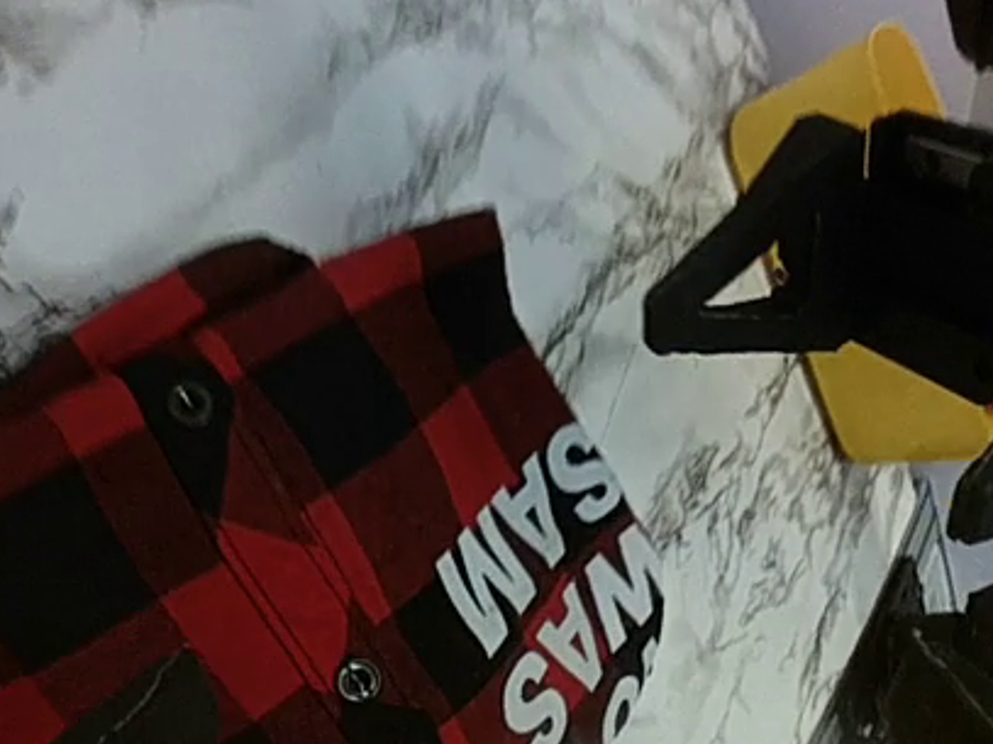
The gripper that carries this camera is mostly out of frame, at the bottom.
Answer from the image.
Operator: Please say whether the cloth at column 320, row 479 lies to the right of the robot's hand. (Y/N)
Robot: N.
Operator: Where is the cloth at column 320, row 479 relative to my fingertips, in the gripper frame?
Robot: Left 0.061 meters, down 0.047 meters, forward 0.106 meters.
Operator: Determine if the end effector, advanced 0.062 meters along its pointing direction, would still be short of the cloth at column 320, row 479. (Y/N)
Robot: Y.
